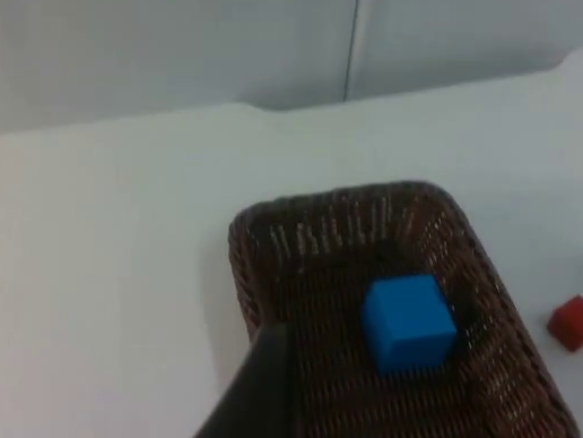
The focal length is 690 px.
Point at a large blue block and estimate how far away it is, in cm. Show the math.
Position in the image: (408, 320)
Edges: (401, 276), (417, 372)
Size in pixels = √((417 − 401)² + (372 − 276)²) = 97 px
Physical size ≈ 7.4 cm
Distance = focal length × physical size ÷ size in pixels = 690 × 7.4 ÷ 97 = 52.6 cm
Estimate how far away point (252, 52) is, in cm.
72.8
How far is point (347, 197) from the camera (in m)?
0.579
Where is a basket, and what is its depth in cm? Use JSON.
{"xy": [253, 257], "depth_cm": 55.5}
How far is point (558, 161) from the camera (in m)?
0.718
